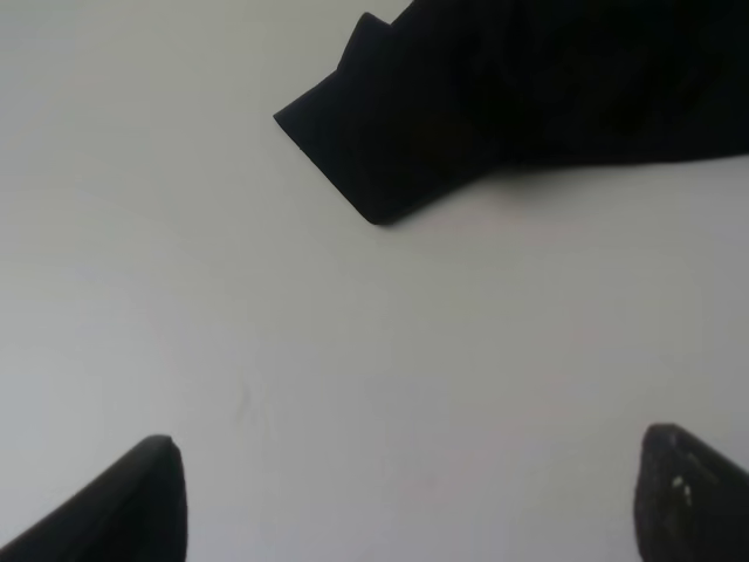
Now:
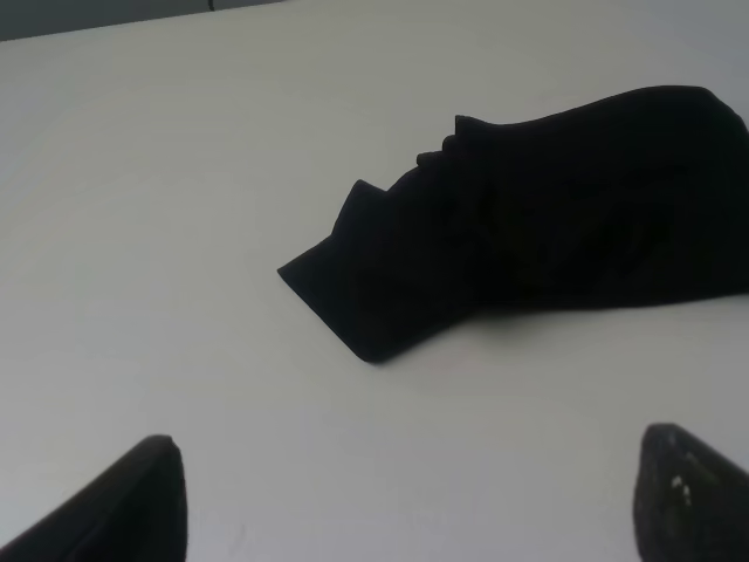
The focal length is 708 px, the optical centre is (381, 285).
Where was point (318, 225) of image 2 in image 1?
[319, 59]
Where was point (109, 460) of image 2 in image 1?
[109, 328]
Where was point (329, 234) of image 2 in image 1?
[332, 71]
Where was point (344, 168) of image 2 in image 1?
out of view
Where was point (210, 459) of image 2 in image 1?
[213, 328]
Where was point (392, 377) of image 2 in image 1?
[402, 242]
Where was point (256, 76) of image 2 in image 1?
out of view
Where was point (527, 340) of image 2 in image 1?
[549, 199]
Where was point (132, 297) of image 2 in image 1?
[117, 148]
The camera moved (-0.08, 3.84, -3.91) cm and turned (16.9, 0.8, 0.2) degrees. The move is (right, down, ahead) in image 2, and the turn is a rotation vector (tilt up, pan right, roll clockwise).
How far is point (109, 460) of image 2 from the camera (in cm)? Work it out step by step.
In image 1: (109, 328)
Lens distortion: small
With the camera's turn undone = (109, 328) rotated by (-16.9, -0.8, -0.2) degrees = (80, 550)
Shift in y = 550 - 460 = 90 px
Pixels from centre = 550 - 285 = 265 px
Depth = (focal length * move down - pixels from centre * move ahead) / shift = (708 * 3.84 - 265 * (-3.91)) / 90 = (2718.72 - (-1036.15)) / 90 = 3754.87 / 90 = 41.7 cm
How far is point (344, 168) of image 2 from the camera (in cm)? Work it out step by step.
In image 1: out of view, so can't triangulate
Estimated depth: about 54.8 cm
